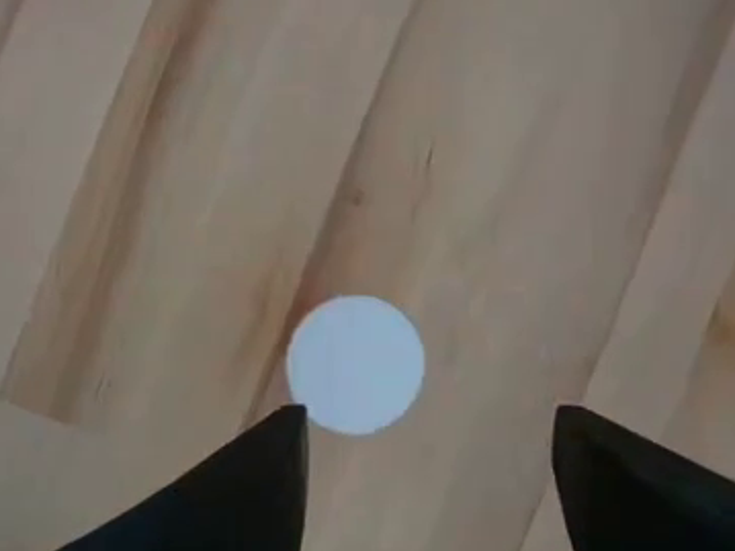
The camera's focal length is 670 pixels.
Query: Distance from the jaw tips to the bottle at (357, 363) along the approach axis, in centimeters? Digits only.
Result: 9.8
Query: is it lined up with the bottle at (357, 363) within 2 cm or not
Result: no
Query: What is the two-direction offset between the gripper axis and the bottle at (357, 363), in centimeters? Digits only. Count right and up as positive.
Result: (-1.7, -2.8)
